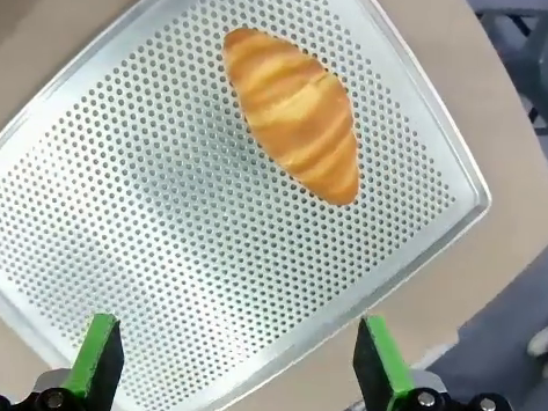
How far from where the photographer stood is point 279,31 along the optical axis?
0.292 m

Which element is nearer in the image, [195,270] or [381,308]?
[195,270]

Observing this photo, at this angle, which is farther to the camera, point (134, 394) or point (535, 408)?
point (535, 408)

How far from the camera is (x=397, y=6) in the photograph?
0.299 meters

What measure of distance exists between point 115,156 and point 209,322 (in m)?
0.157

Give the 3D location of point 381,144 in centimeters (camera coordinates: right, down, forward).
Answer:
(8.6, -4.9, 32.4)

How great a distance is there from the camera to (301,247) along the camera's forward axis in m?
0.337

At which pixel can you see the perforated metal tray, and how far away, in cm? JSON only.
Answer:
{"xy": [156, 266], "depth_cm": 32.5}

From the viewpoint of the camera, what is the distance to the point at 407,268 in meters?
0.353

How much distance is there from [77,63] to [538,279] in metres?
1.792

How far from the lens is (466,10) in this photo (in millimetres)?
306

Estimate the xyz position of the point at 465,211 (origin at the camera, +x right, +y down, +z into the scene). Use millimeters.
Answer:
(172, 5, 350)

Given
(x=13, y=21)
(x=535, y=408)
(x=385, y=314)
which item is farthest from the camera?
(x=535, y=408)

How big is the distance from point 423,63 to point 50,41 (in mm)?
294

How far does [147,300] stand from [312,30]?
252mm

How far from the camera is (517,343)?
1.567 m

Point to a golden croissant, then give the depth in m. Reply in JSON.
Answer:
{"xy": [294, 115], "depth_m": 0.260}

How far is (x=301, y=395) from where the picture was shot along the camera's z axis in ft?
1.246

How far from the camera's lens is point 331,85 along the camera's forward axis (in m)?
0.267
